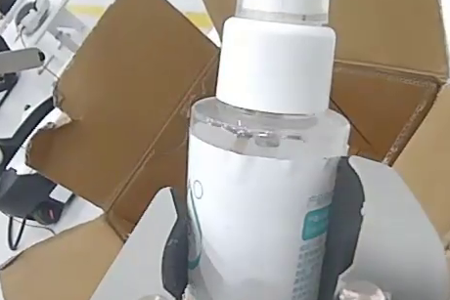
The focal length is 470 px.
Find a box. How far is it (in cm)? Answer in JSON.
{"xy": [129, 87], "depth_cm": 50.2}
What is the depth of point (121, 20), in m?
0.48
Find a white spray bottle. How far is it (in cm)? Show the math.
Pixel: (264, 141)
Edges: (188, 146), (336, 167)
Size in pixels = sqrt((336 - 188)**2 + (167 - 146)**2) = 149 px
True size ~ 3.5 cm
Distance = focal length * true size / size in pixels = 470 * 3.5 / 149 = 11.0 cm
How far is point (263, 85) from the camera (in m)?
0.11
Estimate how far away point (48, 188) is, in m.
2.35
